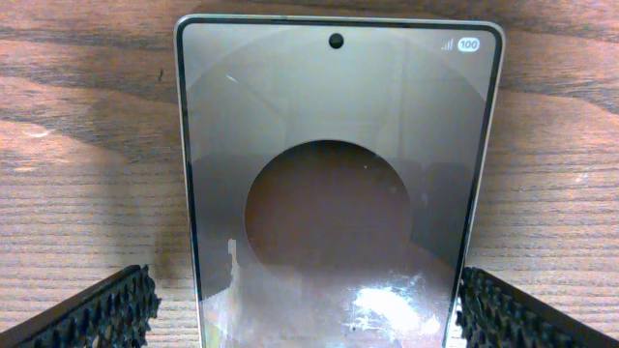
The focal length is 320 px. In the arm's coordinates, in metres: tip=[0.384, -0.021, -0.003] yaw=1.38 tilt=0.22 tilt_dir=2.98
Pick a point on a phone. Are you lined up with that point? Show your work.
Phone: pixel (338, 193)
Going straight down, the gripper lands at: (308, 285)
Gap right in the image: about 0.007 m
Gap up in the image: about 0.031 m
Image right, in the arm's axes = (cos(yaw), sin(yaw)) = (cos(1.38), sin(1.38)) = (0.190, 0.982)
Image up, in the arm's axes = (-sin(yaw), cos(yaw)) = (-0.982, 0.190)
Move = gap right * image right + gap up * image up = 0.007 * (0.190, 0.982) + 0.031 * (-0.982, 0.190) = (-0.029, 0.013) m
New position = tip + move = (0.384, -0.021) + (-0.029, 0.013) = (0.355, -0.008) m
Length of the move = sqrt((-0.029)^2 + 0.013^2) = 0.032 m
Lined up (within 0.02 m)? 0.032 >= 0.02, so no
